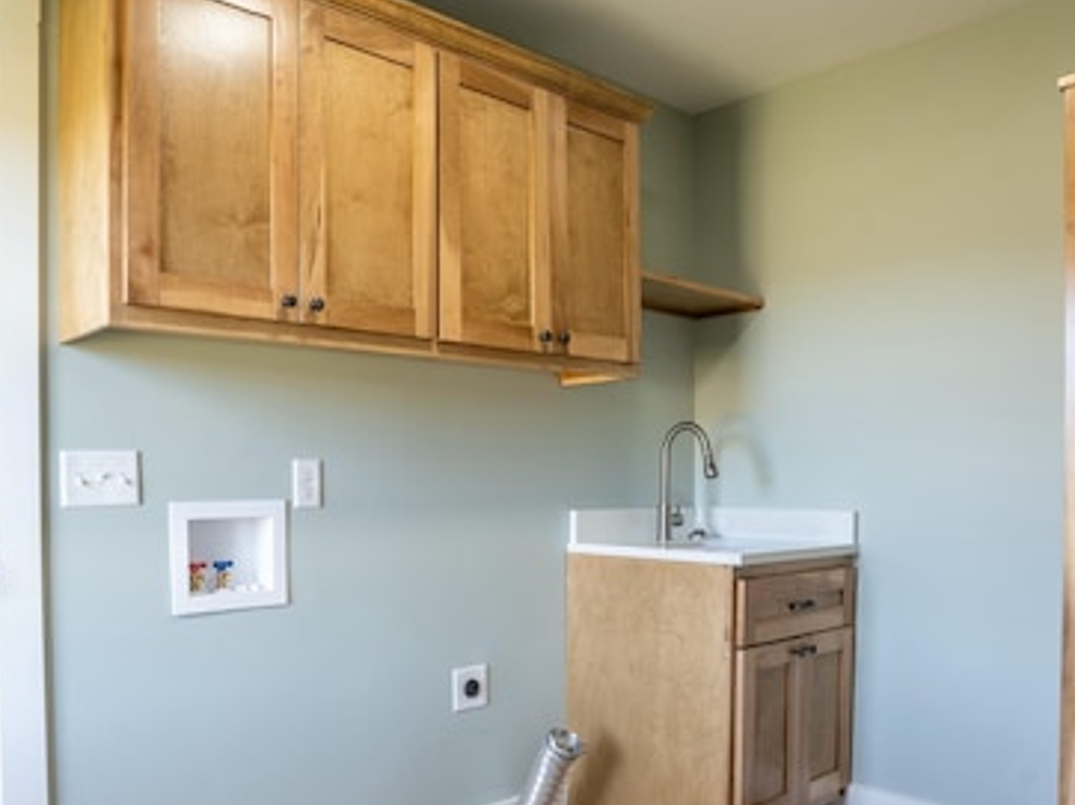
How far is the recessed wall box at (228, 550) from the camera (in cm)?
227.9
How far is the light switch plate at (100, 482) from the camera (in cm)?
203.3
